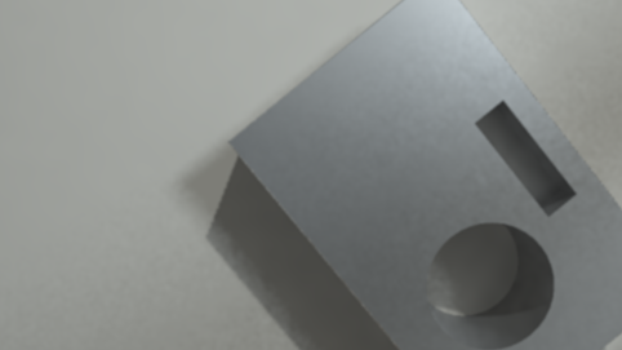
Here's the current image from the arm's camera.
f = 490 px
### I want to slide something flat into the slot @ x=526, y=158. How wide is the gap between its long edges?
around 1.2 cm

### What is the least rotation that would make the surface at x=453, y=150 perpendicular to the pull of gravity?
around 0 deg

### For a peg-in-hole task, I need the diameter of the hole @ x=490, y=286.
around 4.2 cm

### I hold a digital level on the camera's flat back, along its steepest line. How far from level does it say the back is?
around 5 deg

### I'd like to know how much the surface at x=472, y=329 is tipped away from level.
around 90 deg

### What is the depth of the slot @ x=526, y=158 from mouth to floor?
around 1.1 cm

